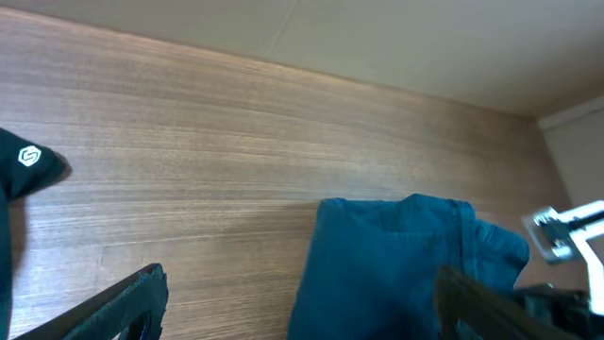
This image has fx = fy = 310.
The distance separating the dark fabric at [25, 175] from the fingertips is 333 mm.
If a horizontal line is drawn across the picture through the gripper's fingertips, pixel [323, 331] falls below it.
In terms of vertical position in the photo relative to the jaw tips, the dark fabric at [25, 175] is further up.
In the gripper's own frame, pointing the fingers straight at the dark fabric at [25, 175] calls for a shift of 268 mm to the left and 61 mm down.
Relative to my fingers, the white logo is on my left.
